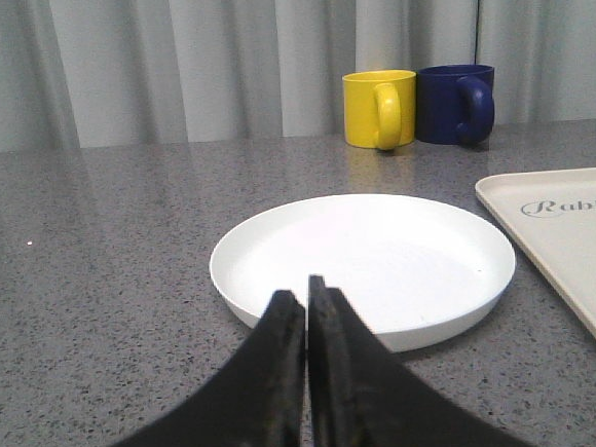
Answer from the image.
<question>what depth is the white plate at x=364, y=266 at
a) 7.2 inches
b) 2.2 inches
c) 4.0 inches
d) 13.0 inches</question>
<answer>d)</answer>
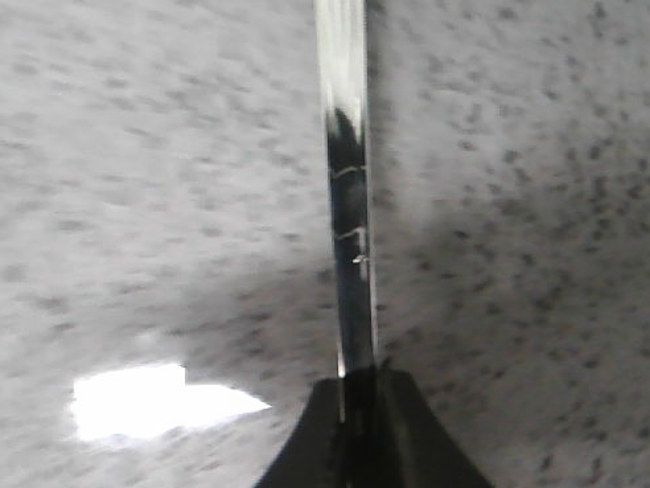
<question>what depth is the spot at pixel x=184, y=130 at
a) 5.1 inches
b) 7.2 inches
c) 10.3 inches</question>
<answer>a)</answer>
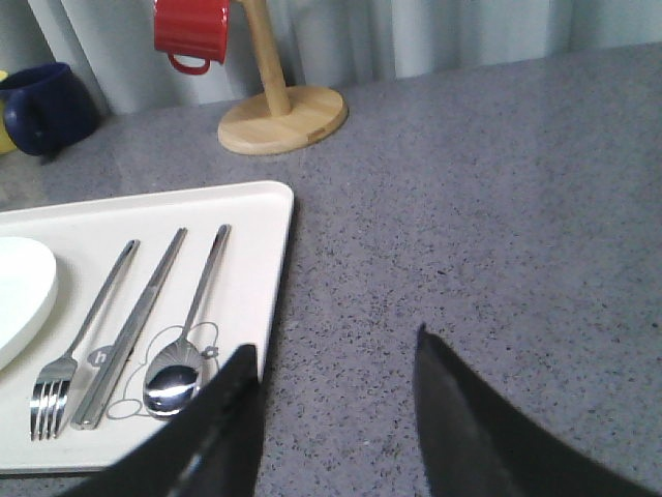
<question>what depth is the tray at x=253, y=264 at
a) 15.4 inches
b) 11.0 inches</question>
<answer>a)</answer>
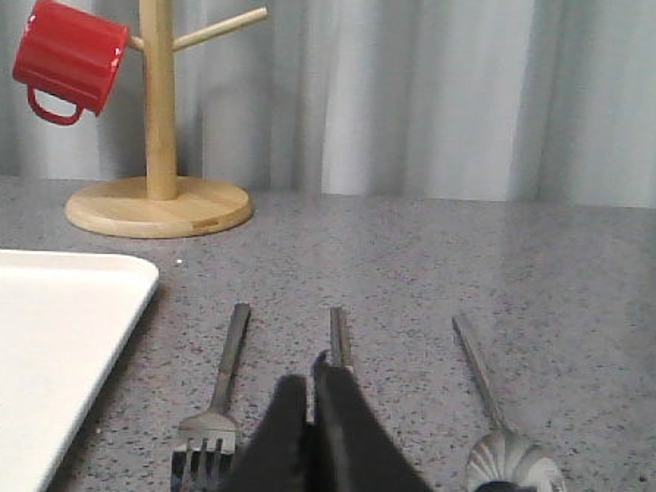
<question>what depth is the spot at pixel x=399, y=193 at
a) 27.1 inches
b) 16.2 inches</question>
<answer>a)</answer>
